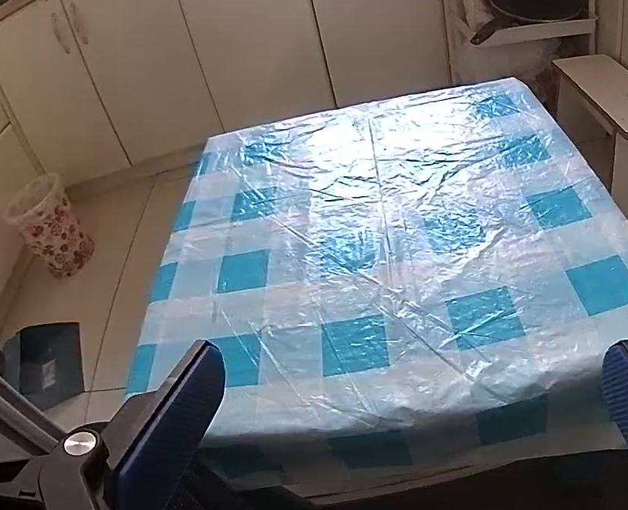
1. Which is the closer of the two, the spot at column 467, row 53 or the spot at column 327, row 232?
The spot at column 327, row 232
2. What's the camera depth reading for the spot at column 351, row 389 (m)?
0.357 m
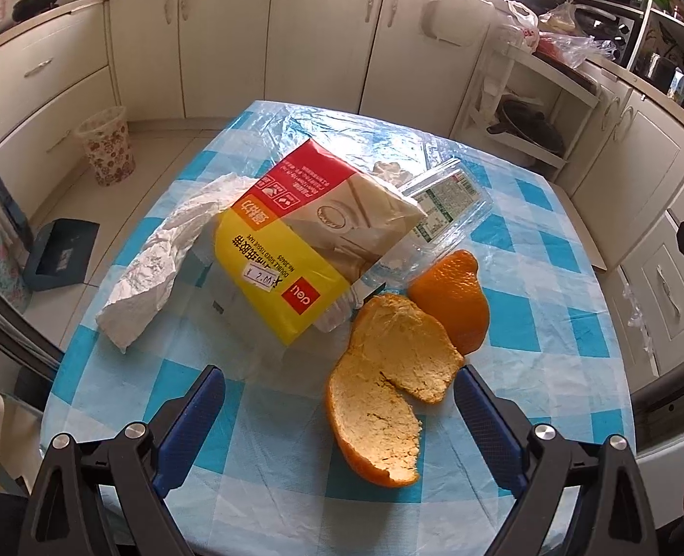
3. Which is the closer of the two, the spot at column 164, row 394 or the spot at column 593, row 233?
The spot at column 164, row 394
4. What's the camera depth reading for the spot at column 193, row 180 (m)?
0.259 m
